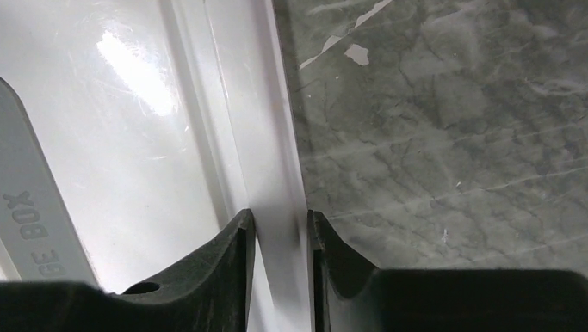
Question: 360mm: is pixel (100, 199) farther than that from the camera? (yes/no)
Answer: no

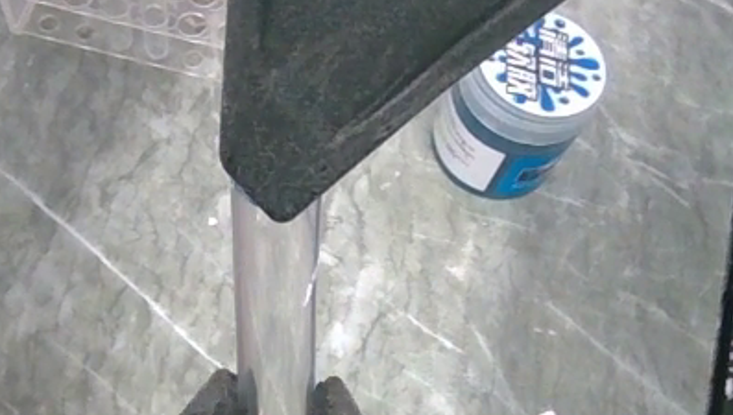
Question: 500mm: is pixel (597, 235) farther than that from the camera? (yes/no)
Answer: no

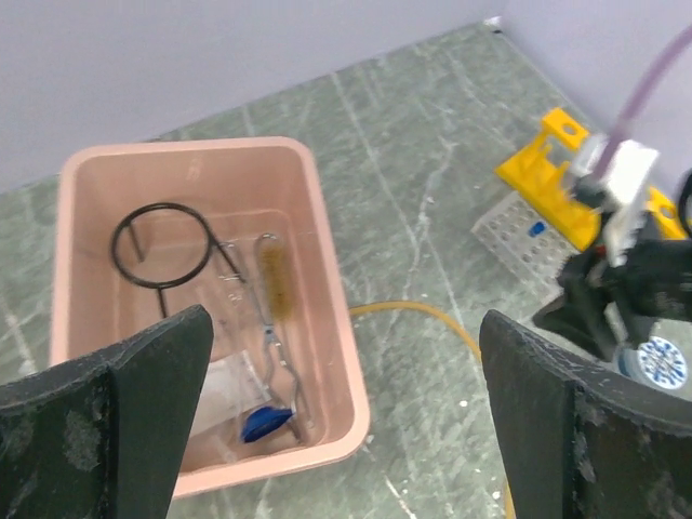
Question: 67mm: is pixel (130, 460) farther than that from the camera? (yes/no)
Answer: yes

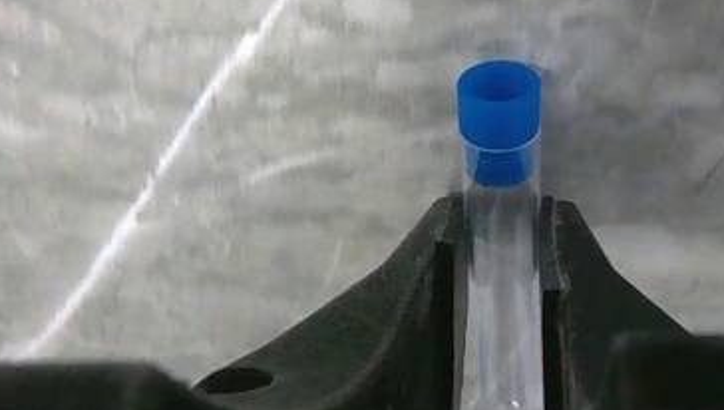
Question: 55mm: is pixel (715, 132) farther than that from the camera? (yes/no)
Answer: yes

